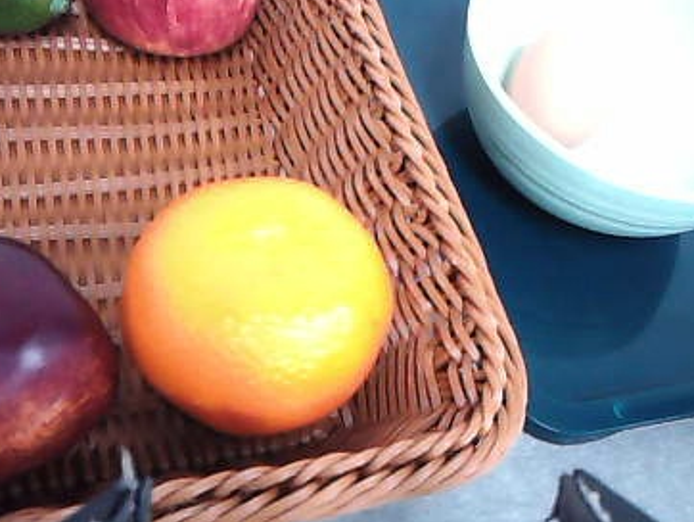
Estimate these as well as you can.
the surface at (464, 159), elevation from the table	0.000 m
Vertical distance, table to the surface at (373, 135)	0.053 m
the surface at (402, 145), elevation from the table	0.061 m
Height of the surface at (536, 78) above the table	0.019 m
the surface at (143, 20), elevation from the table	0.043 m
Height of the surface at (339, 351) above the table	0.065 m
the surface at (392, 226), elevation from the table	0.048 m
